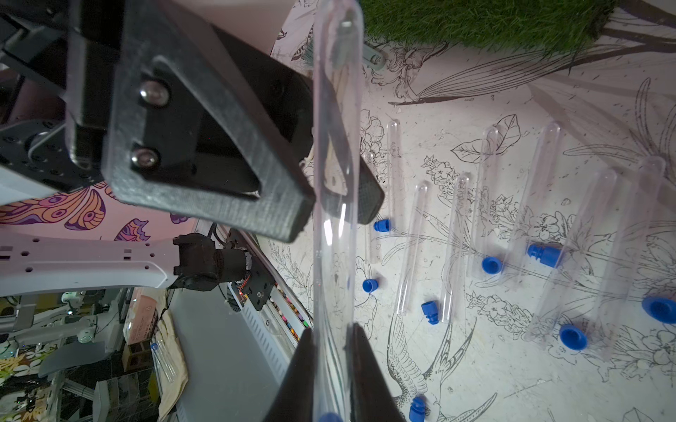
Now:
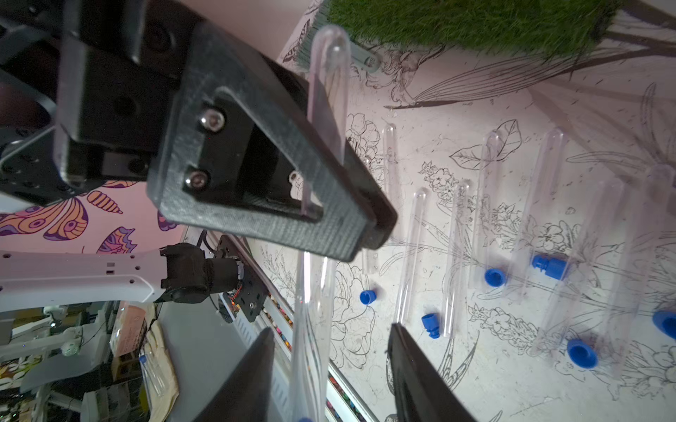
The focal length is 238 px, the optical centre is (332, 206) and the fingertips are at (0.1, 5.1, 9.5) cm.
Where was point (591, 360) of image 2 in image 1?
[582, 343]
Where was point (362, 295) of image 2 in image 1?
[365, 284]
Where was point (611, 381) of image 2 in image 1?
[601, 363]
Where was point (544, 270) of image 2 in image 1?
[539, 258]
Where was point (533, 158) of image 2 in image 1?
[531, 151]
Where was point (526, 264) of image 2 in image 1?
[522, 253]
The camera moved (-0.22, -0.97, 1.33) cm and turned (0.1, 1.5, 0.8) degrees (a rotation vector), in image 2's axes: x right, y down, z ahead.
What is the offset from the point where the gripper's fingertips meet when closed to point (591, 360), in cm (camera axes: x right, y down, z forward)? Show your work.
In image 1: (582, 343)
Lens distortion: small
Corrected for the turn = (582, 343) rotated by (-0.1, -1.5, -0.8) degrees = (571, 337)
Parallax in y = 337 - 360 = -23 px
Pixels from centre = 337 - 206 = 131 px
Depth = (focal length · move down - pixels from centre · move ahead) / parallax = (238 · (-0.97) - 131 · 1.33) / (-23) = (-230.86 - 174.23) / (-23) = -405.09 / (-23) = 17.6 cm
Right of the camera ≈ 19.3 cm
Down from the camera ≈ 10.7 cm
From the fingertips = (right, down, depth) - fingertips = (19.3, 10.7, 17.6) - (0.1, 5.1, 9.5) = (19.2, 5.6, 8.1) cm
Between the fingers? no
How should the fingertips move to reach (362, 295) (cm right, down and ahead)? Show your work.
In image 1: (365, 284)
Lens distortion: small
Corrected for the turn = (365, 284) rotated by (-0.1, -1.5, -0.8) degrees = (360, 284)
Parallax in y = 284 - 295 = -11 px
Pixels from centre = 284 - 206 = 78 px
Depth = (focal length · move down - pixels from centre · move ahead) / parallax = (238 · (-0.97) - 78 · 1.33) / (-11) = (-230.86 - 103.74) / (-11) = -334.6 / (-11) = 30.4 cm
Right of the camera ≈ 3.9 cm
Down from the camera ≈ 10.7 cm
From the fingertips = (right, down, depth) - fingertips = (3.9, 10.7, 30.4) - (0.1, 5.1, 9.5) = (3.8, 5.6, 20.9) cm
Between the fingers? no
